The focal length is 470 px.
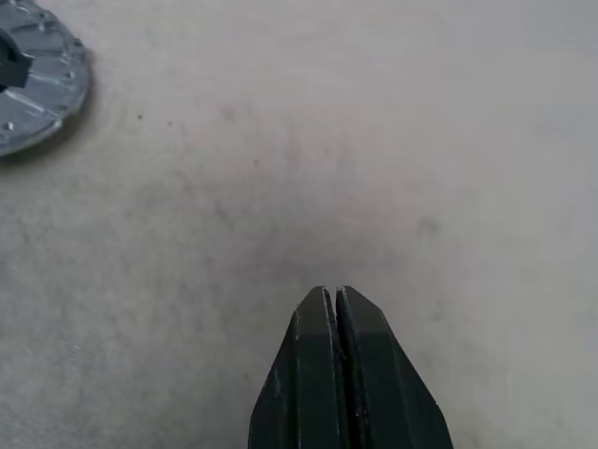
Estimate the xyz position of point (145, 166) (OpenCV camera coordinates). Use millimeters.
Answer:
(-48, -18, 143)

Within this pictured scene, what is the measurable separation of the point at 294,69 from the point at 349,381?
140 mm

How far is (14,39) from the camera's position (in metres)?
0.145

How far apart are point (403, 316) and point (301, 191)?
52mm

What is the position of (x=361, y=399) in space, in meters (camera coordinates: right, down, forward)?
(0.009, 0.025, 0.066)

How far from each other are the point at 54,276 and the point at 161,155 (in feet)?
0.163

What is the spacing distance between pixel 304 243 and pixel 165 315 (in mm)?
48

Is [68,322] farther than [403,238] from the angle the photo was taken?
No

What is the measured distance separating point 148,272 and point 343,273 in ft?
0.190

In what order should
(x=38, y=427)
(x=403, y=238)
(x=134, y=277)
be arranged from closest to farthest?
(x=38, y=427), (x=134, y=277), (x=403, y=238)

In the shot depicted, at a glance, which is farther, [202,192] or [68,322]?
[202,192]

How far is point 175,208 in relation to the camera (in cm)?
13.9

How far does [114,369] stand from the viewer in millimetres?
111

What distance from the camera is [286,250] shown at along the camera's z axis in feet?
0.469

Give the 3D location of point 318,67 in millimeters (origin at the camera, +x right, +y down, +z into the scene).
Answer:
(8, -63, 187)

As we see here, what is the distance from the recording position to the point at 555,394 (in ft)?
0.465

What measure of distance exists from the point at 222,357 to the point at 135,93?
9.3 centimetres

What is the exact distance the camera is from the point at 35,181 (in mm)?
129

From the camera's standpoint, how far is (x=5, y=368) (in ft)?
0.342

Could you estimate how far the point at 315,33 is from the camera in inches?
7.76

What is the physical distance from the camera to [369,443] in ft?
0.197

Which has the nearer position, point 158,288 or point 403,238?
point 158,288

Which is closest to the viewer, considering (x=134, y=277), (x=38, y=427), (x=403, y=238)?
(x=38, y=427)
